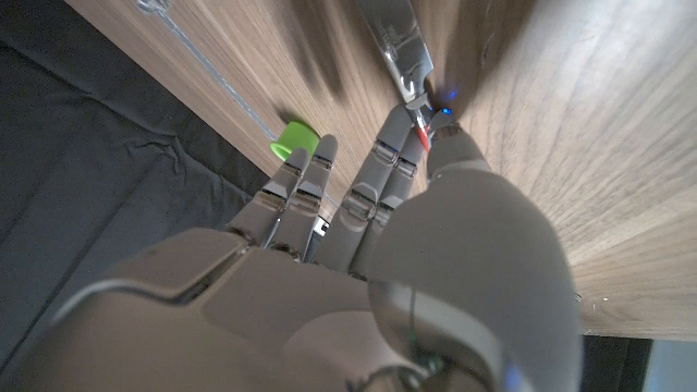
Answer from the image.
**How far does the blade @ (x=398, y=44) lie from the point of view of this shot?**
0.108 meters

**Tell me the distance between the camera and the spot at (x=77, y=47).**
0.352 meters

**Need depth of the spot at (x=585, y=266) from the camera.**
0.200 meters

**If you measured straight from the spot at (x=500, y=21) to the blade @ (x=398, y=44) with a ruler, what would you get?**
0.039 meters

